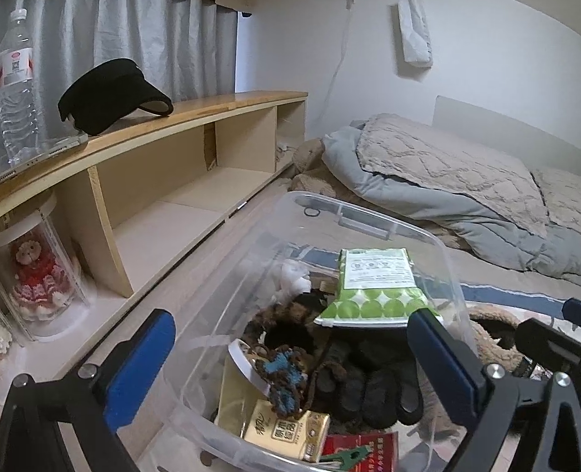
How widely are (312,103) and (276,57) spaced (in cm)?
27.8

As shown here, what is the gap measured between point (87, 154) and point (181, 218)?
1.355ft

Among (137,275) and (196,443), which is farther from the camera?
(137,275)

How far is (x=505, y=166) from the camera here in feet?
2.313

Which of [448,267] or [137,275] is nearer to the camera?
[448,267]

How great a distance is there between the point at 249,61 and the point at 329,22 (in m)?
0.416

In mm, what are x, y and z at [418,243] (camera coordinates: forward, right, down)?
(414, 204, 12)

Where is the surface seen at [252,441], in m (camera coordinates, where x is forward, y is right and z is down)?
(0.208, -0.035, 0.192)

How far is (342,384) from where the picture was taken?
0.260 metres

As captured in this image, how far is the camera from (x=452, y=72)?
86.1 centimetres

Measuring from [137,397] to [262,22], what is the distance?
4.563ft

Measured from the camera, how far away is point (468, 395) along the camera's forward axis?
0.060 meters

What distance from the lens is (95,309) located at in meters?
0.405

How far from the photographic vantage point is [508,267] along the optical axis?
0.649 m

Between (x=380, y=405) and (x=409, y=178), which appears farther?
(x=409, y=178)

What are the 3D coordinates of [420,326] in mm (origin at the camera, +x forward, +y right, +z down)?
(95, 50, 35)

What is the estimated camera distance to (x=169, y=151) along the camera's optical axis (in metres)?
0.792

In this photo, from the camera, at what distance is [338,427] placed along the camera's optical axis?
229mm

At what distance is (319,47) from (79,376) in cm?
128.6

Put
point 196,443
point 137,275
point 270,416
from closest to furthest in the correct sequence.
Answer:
1. point 196,443
2. point 270,416
3. point 137,275

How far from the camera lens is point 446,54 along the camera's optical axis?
0.832 m

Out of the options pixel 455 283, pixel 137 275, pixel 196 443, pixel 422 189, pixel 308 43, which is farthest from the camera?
pixel 308 43

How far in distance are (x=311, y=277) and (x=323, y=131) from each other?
882mm
